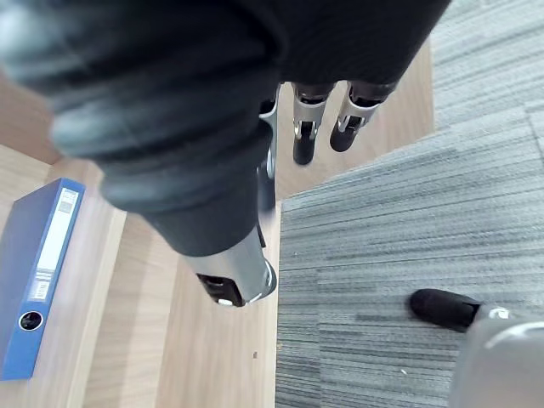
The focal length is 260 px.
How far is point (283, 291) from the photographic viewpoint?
2.337ft

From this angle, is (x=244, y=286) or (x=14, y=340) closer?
(x=244, y=286)

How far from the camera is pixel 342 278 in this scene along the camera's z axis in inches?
25.02

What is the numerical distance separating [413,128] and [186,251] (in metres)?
0.625

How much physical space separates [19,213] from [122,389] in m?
0.488

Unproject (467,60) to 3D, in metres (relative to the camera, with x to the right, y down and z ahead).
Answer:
(0.511, -0.387, 0.636)

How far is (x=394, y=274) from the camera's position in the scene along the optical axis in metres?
0.574

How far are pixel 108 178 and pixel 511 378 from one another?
35.1 centimetres

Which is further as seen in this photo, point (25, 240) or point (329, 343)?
point (329, 343)

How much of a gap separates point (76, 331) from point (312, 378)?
0.498 m

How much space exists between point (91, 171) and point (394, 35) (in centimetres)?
54.6

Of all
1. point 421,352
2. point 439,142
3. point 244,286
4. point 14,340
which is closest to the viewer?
point 244,286

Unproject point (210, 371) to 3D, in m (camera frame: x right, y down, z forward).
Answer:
(-0.144, 0.418, 0.676)

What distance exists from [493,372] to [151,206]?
0.359 meters

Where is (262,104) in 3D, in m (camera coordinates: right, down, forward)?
(-0.001, -0.052, 0.123)

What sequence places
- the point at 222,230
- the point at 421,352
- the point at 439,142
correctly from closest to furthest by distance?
1. the point at 222,230
2. the point at 421,352
3. the point at 439,142

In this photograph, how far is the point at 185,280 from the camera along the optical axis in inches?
33.03

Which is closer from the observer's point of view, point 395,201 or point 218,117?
point 218,117

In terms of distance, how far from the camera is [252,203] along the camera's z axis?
0.264ft

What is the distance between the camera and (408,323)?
0.530 meters

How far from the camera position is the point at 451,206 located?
55.5cm

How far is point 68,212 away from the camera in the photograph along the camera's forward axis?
42.4 centimetres

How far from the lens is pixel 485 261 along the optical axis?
492 millimetres
